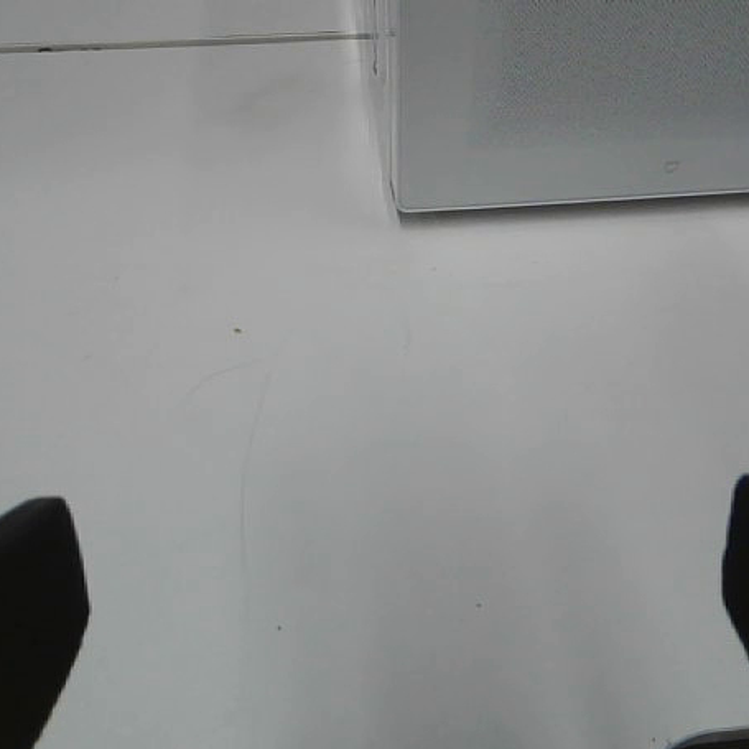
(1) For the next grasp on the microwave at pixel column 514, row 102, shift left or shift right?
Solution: right
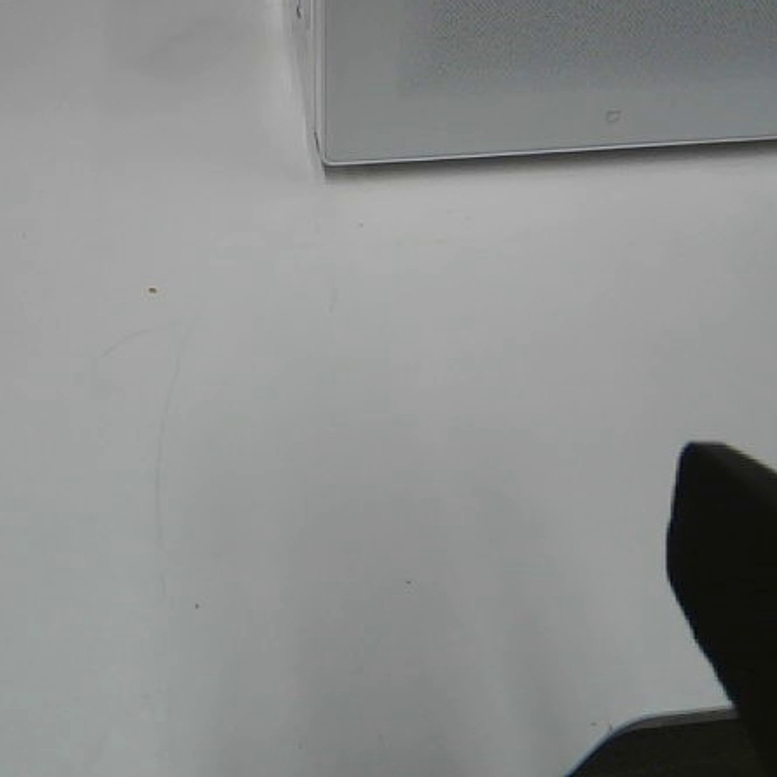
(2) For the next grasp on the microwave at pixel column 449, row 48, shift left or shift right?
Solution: right
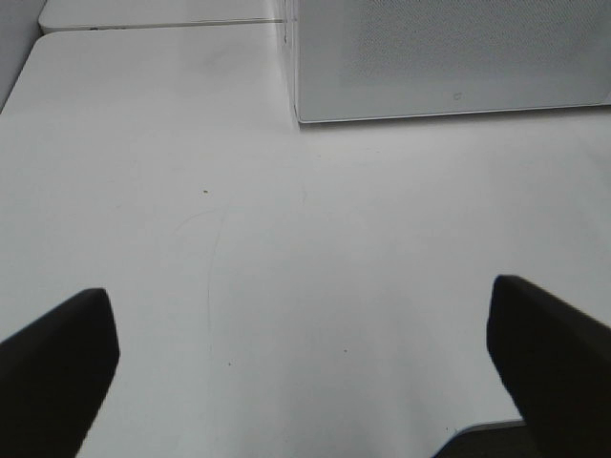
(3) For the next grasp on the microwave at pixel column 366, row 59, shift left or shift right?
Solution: right
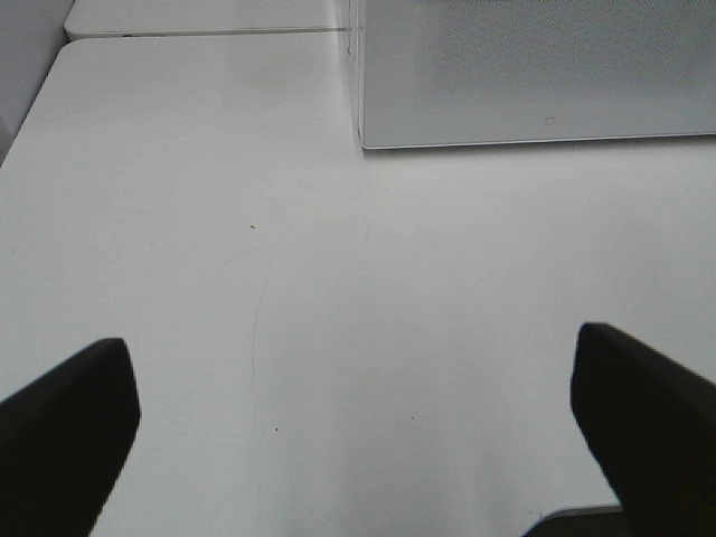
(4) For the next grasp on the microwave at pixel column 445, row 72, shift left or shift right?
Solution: right
